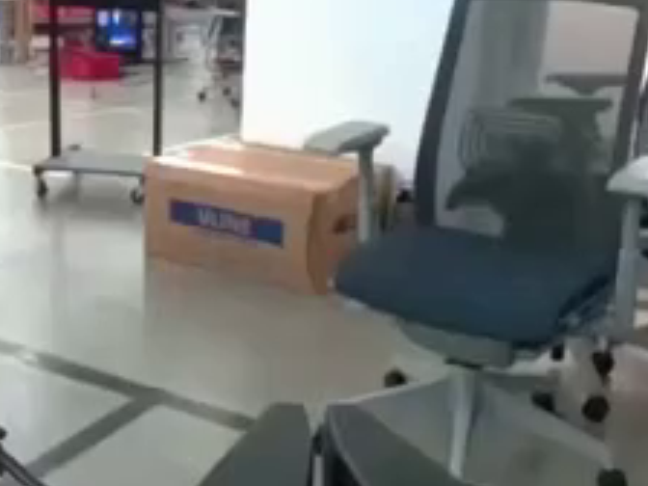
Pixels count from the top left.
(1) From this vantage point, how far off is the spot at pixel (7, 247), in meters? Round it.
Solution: 3.38m
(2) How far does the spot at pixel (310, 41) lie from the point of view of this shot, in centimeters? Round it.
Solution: 331cm
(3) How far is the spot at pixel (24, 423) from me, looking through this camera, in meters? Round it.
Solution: 2.15m
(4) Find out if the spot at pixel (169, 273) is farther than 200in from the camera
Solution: Nope
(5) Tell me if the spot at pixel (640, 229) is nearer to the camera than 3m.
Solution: Yep
